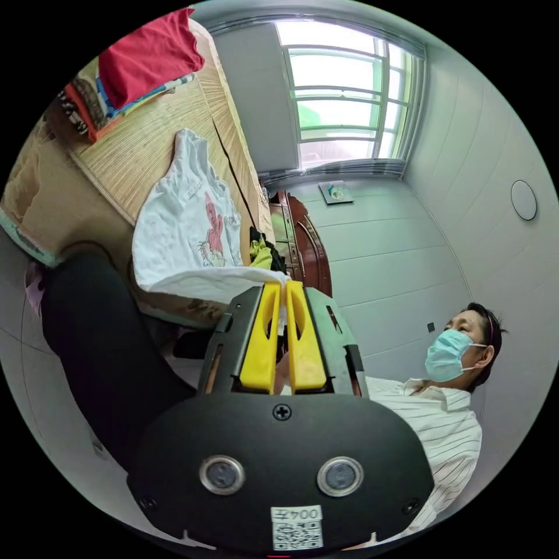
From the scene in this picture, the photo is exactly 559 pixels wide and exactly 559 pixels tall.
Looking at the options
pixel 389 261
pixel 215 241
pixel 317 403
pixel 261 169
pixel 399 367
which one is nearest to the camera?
pixel 317 403

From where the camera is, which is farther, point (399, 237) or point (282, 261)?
point (399, 237)

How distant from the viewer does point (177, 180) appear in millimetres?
373

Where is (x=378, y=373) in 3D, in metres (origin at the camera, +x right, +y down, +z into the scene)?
(1.213, 1.101, 1.646)

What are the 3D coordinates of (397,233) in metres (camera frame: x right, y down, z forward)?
(1.939, -0.843, 2.253)

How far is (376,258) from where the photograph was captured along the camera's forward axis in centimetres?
216.9

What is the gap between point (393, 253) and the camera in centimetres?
214.9

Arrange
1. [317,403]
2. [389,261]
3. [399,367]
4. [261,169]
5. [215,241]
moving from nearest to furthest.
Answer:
1. [317,403]
2. [215,241]
3. [399,367]
4. [389,261]
5. [261,169]

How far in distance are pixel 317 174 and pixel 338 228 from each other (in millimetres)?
1327

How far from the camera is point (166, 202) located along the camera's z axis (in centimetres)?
33.2

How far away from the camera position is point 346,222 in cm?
247.8

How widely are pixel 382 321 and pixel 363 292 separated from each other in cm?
46.6

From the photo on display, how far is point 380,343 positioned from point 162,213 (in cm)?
231.2

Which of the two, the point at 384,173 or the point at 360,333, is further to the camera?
the point at 384,173

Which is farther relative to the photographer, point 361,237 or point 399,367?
point 361,237

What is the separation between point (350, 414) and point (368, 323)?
7.204 feet

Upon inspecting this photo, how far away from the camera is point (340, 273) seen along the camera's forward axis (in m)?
2.191

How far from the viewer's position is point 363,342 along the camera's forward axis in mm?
1823

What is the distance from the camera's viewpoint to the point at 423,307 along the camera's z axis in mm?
1798

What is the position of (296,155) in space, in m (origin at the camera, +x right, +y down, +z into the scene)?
(0.289, -2.348, 2.451)

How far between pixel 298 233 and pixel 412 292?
1.896 meters

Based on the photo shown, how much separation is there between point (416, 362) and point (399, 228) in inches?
83.44

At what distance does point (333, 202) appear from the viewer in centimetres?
264.9
